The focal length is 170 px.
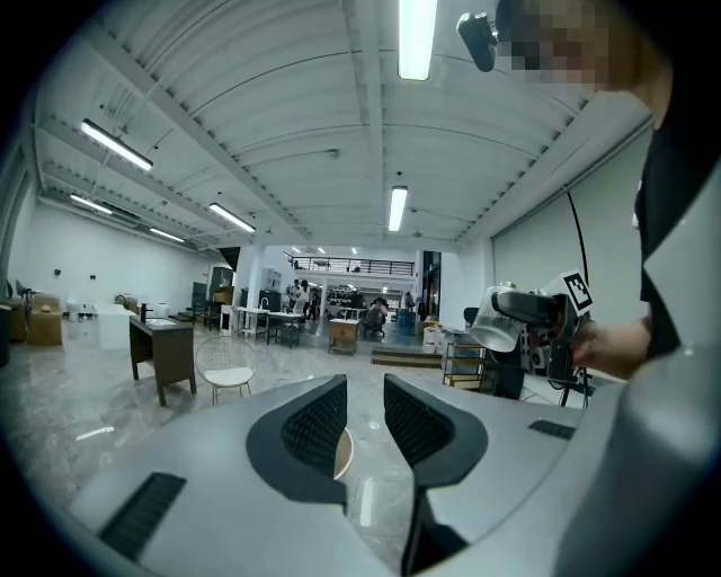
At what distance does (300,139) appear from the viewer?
4.985ft

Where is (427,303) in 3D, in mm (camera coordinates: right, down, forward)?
(1989, 418, 5099)

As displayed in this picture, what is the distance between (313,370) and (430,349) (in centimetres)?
262.9

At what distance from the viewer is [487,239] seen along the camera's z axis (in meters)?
2.84

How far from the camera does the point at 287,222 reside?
10.893ft

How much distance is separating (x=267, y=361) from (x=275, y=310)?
6.501ft

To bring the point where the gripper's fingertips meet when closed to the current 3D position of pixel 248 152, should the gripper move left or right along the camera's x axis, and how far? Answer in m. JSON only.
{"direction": "left", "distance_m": 1.517}

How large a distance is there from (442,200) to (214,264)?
22.991 ft

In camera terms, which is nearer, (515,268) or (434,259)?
(515,268)

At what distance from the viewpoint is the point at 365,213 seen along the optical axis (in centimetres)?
321.2

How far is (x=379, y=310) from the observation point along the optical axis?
4.77 m

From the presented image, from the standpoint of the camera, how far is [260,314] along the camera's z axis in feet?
13.41

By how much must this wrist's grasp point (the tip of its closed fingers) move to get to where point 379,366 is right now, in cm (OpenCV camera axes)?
(30.0, 147.1, 309.9)

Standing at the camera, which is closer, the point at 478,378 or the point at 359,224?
the point at 478,378

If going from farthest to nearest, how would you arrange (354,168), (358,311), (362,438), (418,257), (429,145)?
1. (418,257)
2. (358,311)
3. (354,168)
4. (429,145)
5. (362,438)

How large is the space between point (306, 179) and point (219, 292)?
4.70 meters

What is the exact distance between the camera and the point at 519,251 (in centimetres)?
207.0

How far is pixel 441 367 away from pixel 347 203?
3.76 meters

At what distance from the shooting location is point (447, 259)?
15.348 feet

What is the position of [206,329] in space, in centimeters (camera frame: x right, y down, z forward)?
(-449.2, 112.8, 379.6)

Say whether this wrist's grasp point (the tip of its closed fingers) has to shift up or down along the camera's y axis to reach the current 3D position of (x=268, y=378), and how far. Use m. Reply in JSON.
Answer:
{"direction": "down", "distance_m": 1.226}

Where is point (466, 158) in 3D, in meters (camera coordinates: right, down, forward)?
(1.243, -1.593, 1.556)

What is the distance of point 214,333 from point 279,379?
314.0 centimetres

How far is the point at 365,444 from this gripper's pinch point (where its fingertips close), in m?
1.64

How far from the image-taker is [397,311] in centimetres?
527.2

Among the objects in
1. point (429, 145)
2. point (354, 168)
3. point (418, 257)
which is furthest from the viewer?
point (418, 257)

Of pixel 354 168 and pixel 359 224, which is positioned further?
pixel 359 224
